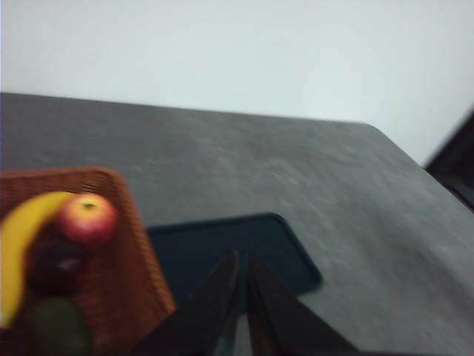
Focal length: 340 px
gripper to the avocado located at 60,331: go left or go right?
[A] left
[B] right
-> [A] left
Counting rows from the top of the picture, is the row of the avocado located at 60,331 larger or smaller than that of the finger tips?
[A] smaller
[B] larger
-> [B] larger
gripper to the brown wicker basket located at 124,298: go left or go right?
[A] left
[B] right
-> [A] left
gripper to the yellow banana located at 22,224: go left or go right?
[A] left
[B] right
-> [A] left
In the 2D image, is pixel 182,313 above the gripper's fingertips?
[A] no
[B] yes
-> [A] no
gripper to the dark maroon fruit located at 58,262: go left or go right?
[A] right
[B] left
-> [B] left
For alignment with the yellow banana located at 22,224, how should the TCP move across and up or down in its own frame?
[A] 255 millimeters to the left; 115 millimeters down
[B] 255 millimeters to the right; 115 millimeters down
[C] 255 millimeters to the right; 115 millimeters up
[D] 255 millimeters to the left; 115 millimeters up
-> [A] 255 millimeters to the left; 115 millimeters down
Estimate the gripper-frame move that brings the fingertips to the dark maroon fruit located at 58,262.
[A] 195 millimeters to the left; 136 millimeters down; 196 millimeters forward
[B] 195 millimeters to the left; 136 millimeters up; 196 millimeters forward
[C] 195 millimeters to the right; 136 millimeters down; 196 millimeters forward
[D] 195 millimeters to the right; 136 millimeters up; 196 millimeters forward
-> [A] 195 millimeters to the left; 136 millimeters down; 196 millimeters forward
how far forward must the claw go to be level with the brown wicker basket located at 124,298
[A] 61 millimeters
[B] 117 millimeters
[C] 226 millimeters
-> [C] 226 millimeters
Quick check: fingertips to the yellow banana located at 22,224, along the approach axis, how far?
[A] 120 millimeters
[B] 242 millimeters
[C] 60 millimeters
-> [B] 242 millimeters
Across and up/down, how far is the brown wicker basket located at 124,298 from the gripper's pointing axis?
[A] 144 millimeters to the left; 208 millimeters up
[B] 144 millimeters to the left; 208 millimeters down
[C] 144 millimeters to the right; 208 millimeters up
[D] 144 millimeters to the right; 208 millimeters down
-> [B] 144 millimeters to the left; 208 millimeters down
